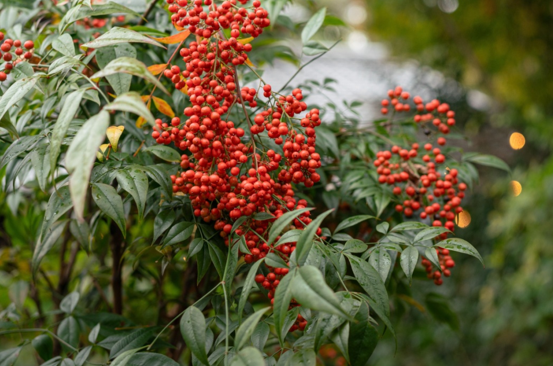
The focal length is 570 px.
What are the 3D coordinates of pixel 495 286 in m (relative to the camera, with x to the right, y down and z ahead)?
(1.13, 0.53, 3.10)

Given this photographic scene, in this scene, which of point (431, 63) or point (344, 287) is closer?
point (344, 287)

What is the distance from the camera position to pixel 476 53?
13.5ft

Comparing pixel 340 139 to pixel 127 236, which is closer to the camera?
pixel 127 236

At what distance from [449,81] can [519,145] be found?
514mm

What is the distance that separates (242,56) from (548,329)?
2516 mm

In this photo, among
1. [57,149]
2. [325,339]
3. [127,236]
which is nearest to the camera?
[57,149]

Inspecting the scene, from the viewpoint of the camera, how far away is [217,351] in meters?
0.60

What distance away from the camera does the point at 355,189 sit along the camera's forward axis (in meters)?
0.80

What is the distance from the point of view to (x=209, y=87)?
612mm

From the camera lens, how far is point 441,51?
3.99 m

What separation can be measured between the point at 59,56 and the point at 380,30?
483 cm

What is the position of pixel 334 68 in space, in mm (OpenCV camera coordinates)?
(669, -1330, 6662)

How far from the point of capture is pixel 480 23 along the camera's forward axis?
12.6ft

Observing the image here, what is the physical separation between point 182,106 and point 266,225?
0.74ft

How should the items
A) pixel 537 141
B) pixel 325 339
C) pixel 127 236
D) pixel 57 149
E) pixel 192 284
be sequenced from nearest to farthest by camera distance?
pixel 57 149 → pixel 325 339 → pixel 127 236 → pixel 192 284 → pixel 537 141

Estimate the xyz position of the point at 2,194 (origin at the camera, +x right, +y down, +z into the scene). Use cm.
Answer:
(-45, 2, 90)

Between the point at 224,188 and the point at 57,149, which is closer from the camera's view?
the point at 57,149

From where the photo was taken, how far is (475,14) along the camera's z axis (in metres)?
3.88

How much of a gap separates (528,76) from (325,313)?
11.5 ft

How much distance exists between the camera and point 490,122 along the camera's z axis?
11.4 feet

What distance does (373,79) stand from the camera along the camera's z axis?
4785 mm

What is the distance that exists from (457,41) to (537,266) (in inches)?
74.0
